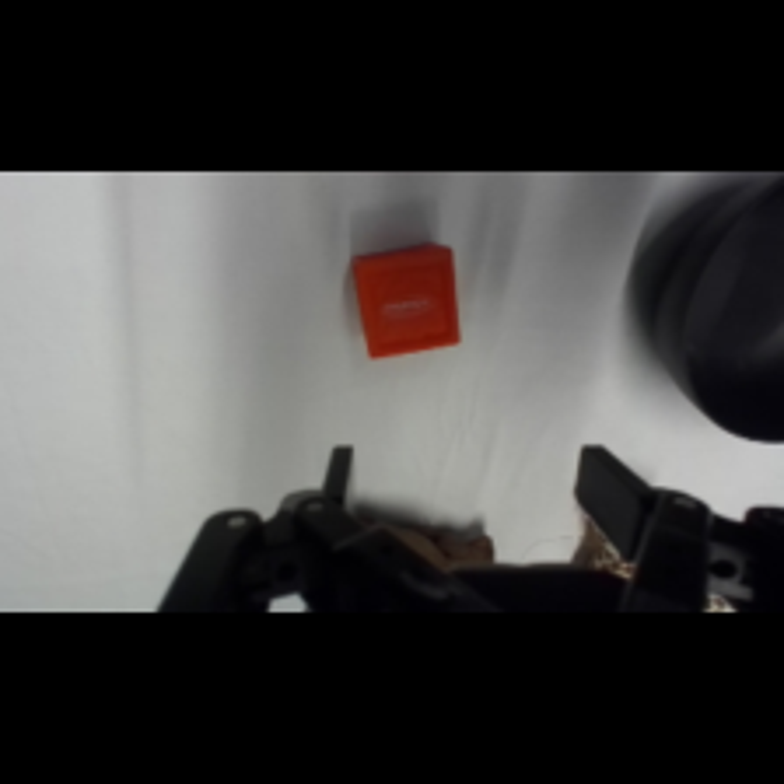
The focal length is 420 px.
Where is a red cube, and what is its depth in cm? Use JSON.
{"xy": [404, 299], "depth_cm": 23.5}
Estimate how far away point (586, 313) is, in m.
0.300
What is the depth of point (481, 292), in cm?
28.9
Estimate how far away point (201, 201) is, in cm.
25.6
